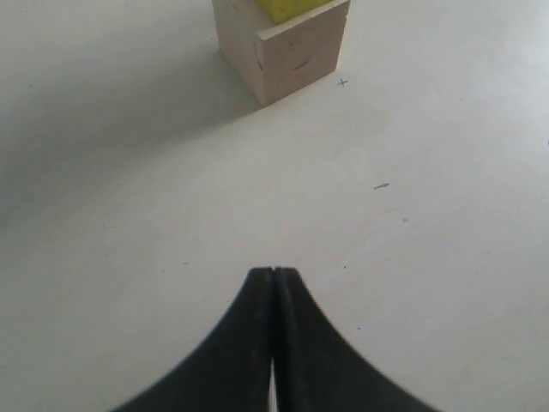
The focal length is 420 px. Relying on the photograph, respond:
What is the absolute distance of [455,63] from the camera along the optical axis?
0.391 m

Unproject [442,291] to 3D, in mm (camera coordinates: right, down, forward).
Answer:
(120, 74, 300)

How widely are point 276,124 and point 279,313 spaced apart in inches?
11.04

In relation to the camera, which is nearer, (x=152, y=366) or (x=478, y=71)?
(x=152, y=366)

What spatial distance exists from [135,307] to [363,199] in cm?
18.6

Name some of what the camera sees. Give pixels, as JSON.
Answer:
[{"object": "yellow cube", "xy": [297, 8]}]

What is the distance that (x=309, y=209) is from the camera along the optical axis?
32.8cm

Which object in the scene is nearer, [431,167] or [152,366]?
[152,366]

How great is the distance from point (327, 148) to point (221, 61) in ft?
0.433

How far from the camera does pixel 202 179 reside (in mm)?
339

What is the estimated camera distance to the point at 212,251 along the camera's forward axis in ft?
1.027

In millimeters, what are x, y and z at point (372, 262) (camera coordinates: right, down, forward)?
(73, 55, 310)

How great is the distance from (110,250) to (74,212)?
0.045 metres

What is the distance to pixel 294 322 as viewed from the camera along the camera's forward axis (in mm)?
86

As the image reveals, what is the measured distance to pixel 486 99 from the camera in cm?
37.3

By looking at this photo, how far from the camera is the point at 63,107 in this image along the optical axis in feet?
1.214

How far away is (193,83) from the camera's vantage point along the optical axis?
38.1 cm

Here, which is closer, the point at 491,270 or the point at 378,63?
the point at 491,270
